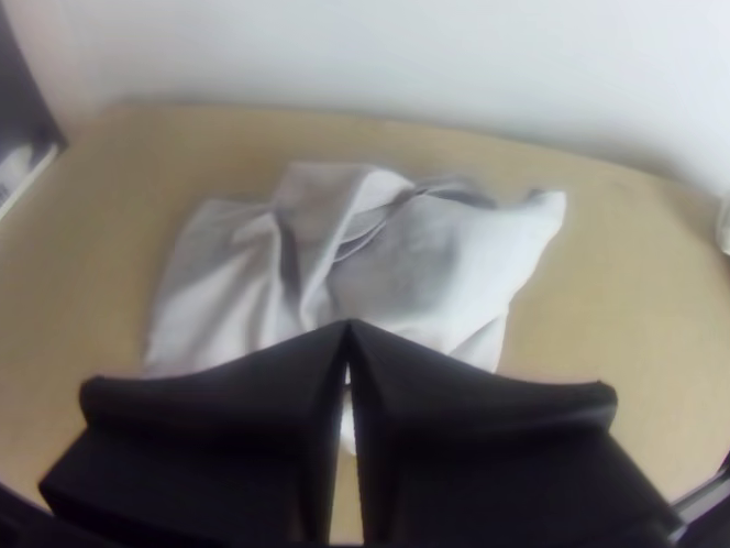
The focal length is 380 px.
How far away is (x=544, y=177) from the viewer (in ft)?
1.146

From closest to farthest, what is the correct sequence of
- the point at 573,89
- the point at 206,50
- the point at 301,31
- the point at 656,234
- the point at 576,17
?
the point at 656,234
the point at 576,17
the point at 573,89
the point at 301,31
the point at 206,50

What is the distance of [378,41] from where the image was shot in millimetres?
461

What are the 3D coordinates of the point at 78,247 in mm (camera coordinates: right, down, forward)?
(-353, -22, 369)

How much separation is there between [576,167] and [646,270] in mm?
143

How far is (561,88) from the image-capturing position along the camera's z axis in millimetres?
413

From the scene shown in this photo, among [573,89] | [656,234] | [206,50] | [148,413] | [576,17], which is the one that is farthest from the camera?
[206,50]

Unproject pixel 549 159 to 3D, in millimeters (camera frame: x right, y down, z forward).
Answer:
(204, -121, 365)

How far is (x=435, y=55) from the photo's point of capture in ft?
1.479

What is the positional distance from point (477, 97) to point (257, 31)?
1.208 ft

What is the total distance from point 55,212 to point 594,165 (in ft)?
2.387

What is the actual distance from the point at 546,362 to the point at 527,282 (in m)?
0.070

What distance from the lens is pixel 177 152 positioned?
0.457m

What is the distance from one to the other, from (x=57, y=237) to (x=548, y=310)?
0.573m

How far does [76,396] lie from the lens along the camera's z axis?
25.2 cm

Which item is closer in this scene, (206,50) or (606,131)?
(606,131)

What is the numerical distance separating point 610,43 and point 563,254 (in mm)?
301

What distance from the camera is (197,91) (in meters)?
0.662

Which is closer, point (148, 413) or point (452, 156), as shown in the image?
point (148, 413)

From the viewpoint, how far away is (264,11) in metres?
0.469

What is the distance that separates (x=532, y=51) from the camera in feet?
1.278

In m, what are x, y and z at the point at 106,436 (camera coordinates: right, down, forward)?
(-0.034, 0.023, 0.038)

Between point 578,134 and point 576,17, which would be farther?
point 578,134
